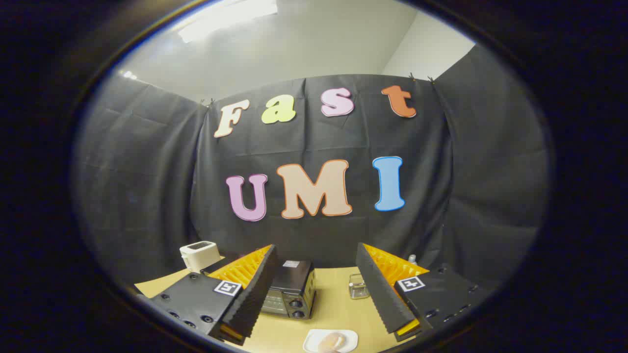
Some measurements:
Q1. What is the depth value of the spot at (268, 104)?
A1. 0.866 metres

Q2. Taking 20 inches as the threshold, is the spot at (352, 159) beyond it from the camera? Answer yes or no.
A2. yes

